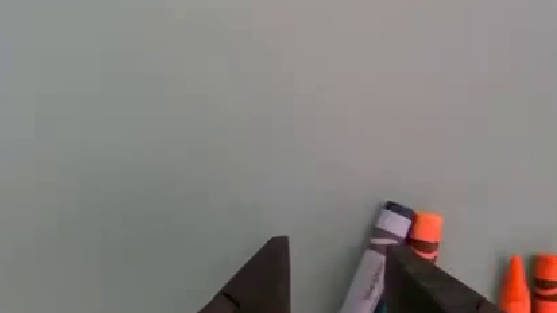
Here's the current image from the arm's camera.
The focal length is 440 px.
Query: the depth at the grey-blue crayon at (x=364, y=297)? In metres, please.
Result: It's about 0.114 m away.
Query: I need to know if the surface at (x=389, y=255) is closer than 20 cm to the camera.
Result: Yes
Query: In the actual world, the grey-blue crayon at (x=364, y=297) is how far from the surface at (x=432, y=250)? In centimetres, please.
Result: About 2.2 cm.
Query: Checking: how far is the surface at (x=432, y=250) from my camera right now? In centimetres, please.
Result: Roughly 11.6 cm from the viewpoint.
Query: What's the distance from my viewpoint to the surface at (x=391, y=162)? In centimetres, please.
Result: Depth: 11.8 cm.
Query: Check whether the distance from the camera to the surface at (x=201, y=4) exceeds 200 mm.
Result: No
